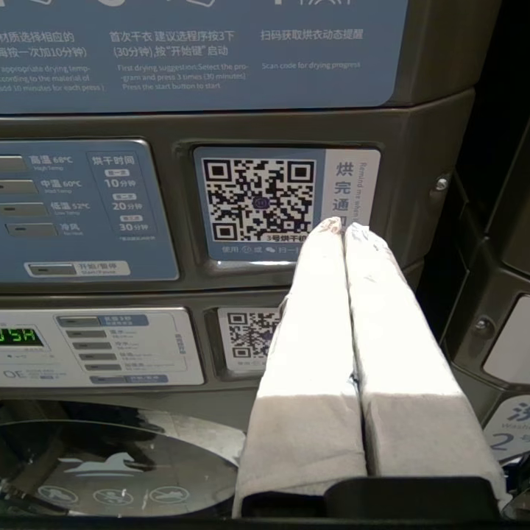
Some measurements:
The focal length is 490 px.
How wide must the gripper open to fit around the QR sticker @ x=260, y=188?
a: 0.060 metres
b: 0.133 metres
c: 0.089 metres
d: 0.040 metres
a
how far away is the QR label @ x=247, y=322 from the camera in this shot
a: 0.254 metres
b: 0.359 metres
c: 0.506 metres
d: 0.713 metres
b
